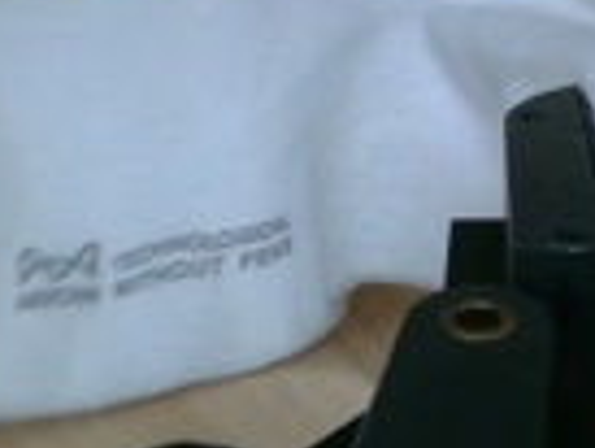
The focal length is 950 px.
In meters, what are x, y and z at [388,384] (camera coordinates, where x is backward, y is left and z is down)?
(-0.066, -0.006, 0.011)

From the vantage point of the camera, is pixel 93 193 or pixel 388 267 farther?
pixel 93 193

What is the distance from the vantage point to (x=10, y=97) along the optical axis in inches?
6.35

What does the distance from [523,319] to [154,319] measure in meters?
0.070

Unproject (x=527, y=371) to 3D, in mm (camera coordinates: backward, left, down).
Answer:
(-65, -16, 10)

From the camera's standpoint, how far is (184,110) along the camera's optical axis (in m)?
0.152

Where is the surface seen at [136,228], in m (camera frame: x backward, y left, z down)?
(-0.141, 0.021, 0.000)

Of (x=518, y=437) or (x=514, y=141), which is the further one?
(x=514, y=141)

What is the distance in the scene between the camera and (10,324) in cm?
13.8

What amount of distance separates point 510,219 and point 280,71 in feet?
0.246

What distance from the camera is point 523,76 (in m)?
0.117

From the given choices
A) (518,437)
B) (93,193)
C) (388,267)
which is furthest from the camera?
(93,193)

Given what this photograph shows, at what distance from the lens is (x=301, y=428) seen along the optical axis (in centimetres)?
11.9

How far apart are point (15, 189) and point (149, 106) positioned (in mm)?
22

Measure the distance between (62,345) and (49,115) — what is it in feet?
0.136

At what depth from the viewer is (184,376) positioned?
126mm

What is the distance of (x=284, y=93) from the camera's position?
14.5 cm

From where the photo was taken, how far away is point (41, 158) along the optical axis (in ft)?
0.505

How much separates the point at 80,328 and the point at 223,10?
0.058 m

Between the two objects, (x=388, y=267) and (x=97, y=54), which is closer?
(x=388, y=267)

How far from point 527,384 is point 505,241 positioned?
0.018m

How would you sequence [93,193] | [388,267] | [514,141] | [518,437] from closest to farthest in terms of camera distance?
[518,437], [514,141], [388,267], [93,193]

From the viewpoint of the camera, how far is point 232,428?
0.398 ft
